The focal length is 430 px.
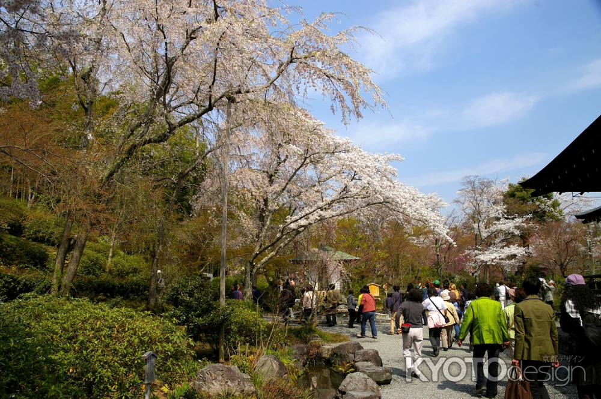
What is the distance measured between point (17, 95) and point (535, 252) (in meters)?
28.6

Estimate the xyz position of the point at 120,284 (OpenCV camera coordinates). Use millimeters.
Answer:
(-5294, 2510, 12602)

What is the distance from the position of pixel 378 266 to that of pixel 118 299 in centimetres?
1360

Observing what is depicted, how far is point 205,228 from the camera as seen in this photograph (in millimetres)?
17141

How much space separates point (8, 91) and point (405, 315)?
22.9ft

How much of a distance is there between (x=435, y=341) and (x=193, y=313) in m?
5.18

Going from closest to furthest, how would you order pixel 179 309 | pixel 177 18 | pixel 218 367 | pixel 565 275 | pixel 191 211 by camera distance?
pixel 218 367
pixel 179 309
pixel 177 18
pixel 191 211
pixel 565 275

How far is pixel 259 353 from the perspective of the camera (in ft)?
26.3

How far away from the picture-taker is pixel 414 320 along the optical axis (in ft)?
24.0

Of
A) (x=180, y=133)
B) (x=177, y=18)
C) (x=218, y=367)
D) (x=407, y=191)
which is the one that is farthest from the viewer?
(x=180, y=133)

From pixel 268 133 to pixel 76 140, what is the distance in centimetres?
624

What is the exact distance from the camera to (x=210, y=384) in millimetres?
5504

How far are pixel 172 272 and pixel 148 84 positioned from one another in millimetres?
6719

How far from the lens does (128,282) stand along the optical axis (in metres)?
13.0

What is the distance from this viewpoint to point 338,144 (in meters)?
12.6

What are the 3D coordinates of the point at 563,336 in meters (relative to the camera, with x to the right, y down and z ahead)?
(4.36, 2.27, 7.11)

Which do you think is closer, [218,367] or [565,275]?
[218,367]

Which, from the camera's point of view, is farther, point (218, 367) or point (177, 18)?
point (177, 18)

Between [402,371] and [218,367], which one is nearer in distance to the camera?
[218,367]

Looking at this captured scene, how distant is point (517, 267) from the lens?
29.4 m

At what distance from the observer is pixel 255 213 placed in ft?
56.3

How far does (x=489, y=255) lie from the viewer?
27734 millimetres

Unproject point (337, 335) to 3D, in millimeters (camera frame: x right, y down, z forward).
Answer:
(1075, 3967, 12461)
